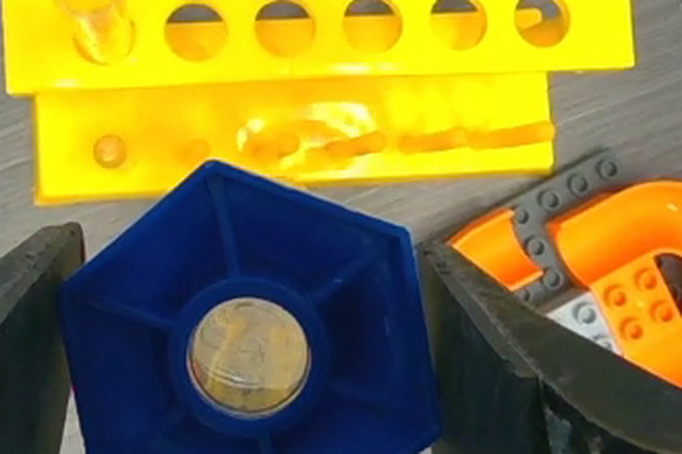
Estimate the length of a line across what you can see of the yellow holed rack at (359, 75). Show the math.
Actual size ≈ 22.6 cm
Edge pixels: (8, 80), (630, 42)
Size in pixels = √((630 − 8)² + (80 − 42)²) = 623 px
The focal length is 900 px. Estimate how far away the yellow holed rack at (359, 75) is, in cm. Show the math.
Distance = focal length × actual size ÷ size in pixels = 900 × 22.6 ÷ 623 = 32.6 cm
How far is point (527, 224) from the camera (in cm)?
40.7
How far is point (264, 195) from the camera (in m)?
0.134
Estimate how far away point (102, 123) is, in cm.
38.5
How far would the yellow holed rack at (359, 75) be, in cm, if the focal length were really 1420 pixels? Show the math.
Distance = focal length × actual size ÷ size in pixels = 1420 × 22.6 ÷ 623 = 51.5 cm
